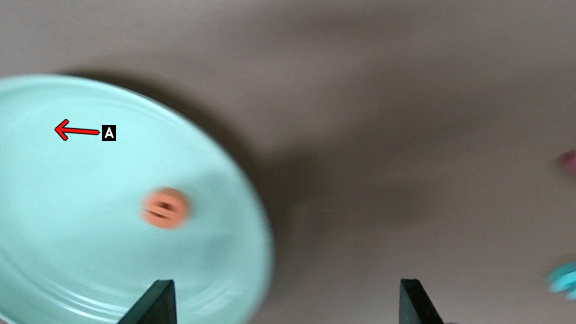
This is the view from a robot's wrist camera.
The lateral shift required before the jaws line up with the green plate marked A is 13.2 cm left.
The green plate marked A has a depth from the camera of 20.9 cm.
